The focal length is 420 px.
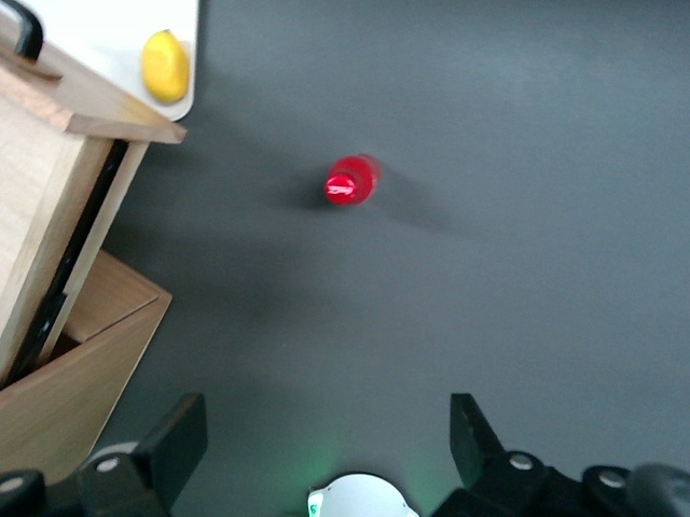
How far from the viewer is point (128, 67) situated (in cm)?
55.1

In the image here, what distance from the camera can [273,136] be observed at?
0.56 m

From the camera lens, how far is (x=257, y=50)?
0.53m

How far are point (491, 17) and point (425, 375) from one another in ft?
1.59

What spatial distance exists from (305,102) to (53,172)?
0.32 metres

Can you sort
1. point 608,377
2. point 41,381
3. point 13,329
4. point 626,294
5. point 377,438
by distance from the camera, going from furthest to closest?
point 377,438
point 608,377
point 626,294
point 41,381
point 13,329

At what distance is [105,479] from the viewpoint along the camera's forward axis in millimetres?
95

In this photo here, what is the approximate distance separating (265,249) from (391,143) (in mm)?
231

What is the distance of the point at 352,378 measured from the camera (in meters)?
0.64

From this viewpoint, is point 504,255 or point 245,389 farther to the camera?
point 245,389

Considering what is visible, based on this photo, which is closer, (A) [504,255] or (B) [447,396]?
(A) [504,255]

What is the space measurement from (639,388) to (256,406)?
0.58 m

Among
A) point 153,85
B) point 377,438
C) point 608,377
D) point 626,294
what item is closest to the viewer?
point 153,85

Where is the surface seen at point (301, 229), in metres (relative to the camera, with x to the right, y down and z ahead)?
(-0.069, -0.041, 0.586)

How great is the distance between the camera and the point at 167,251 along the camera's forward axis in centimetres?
62.0

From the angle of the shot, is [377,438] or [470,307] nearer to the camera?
[470,307]

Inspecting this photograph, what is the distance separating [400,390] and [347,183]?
387 mm

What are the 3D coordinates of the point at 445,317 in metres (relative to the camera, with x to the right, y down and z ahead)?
(0.137, 0.084, 0.597)

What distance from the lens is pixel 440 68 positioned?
0.51m

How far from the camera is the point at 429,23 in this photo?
1.626 feet

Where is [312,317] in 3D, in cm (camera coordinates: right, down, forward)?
(-5.7, 8.7, 62.2)

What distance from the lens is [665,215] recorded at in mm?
523

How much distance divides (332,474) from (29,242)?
576mm
